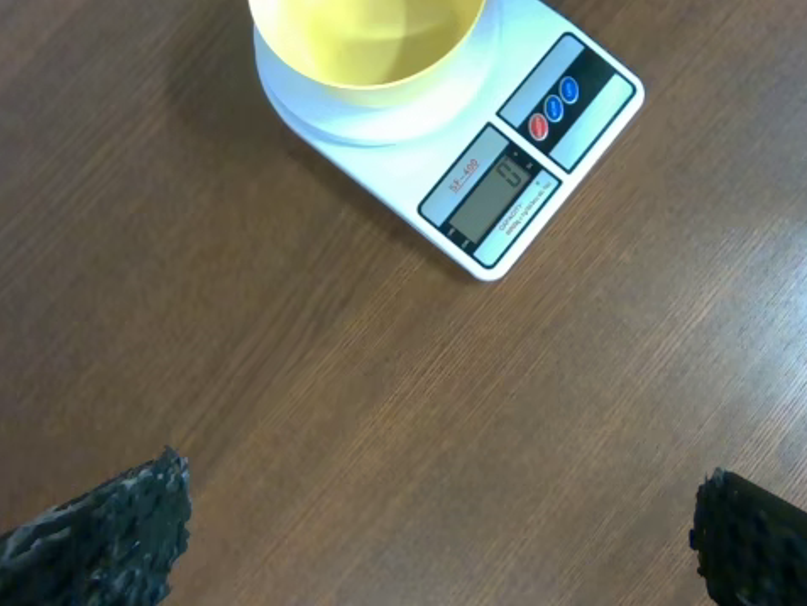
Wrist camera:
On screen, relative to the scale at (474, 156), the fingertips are lower.
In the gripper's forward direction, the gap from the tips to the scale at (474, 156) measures 251 millimetres.
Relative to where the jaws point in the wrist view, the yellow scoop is 67 millimetres up.
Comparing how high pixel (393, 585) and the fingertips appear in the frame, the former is lower.
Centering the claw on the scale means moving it 14 millimetres to the right and 8 millimetres up.
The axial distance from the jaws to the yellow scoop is 269 millimetres.
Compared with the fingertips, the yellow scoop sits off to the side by 47 millimetres to the left.
